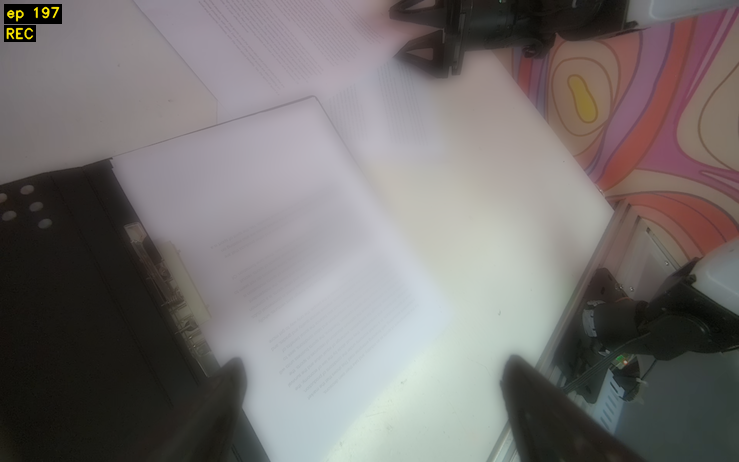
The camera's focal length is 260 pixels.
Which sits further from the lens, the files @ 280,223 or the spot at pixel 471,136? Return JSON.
{"result": "spot at pixel 471,136"}
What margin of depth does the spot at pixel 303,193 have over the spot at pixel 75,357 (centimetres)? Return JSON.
{"result_cm": 10.1}
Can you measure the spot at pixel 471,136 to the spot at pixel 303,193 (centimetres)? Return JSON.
{"result_cm": 29.3}
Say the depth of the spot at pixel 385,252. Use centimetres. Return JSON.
{"result_cm": 30.2}
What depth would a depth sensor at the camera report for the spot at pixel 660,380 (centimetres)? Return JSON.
{"result_cm": 39.9}
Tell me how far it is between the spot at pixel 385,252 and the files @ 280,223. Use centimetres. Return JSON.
{"result_cm": 11.9}
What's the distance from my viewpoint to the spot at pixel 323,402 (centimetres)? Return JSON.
{"result_cm": 23.4}
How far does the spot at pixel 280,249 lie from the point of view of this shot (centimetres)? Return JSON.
{"result_cm": 26.1}
